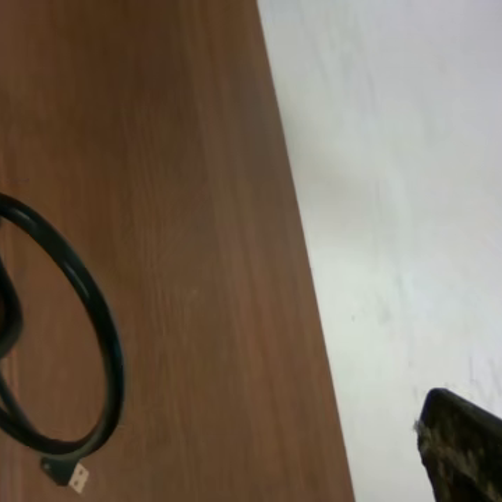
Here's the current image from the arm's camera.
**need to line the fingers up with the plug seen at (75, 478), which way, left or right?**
left

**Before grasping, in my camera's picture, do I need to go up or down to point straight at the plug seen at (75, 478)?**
down

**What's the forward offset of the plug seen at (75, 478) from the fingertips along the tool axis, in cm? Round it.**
20 cm

